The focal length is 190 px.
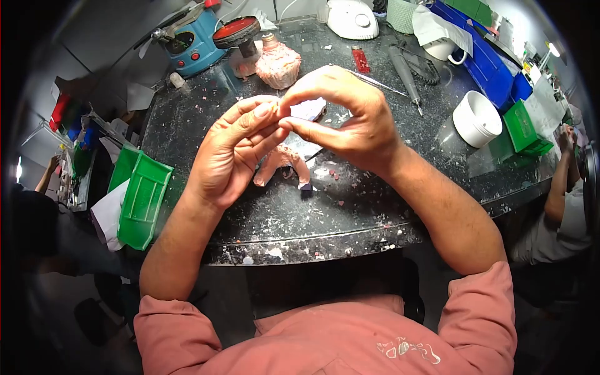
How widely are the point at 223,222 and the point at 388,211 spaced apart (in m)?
0.239

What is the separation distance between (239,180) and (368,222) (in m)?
0.174

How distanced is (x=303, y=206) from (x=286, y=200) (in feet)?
0.083

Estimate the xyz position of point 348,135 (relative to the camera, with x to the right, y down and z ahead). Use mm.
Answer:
(39, -50, 167)

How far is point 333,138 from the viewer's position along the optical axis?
0.556 feet

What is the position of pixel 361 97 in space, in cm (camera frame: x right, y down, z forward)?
(4.7, -7.7, 14.1)

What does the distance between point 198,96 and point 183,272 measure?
356mm

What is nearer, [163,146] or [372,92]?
[372,92]

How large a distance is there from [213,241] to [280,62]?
300 millimetres

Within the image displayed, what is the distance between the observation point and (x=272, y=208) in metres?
0.265

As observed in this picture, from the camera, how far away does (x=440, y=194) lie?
0.175 m

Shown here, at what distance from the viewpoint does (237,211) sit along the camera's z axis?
10.60 inches

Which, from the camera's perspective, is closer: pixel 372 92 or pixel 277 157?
pixel 372 92

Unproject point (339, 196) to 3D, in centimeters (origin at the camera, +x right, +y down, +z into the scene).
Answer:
(4.6, 0.9, 25.7)

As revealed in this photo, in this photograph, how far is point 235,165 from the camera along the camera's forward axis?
21.6 centimetres

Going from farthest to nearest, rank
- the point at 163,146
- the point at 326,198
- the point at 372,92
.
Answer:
the point at 163,146 → the point at 326,198 → the point at 372,92

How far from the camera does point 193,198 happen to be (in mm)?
184

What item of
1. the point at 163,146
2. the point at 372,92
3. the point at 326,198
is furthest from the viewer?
the point at 163,146

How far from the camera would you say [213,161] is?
17.7 centimetres

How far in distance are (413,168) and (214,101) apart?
371 mm

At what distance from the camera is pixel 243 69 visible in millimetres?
317

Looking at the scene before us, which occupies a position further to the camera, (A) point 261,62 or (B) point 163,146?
(B) point 163,146

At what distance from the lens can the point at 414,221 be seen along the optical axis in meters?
0.238
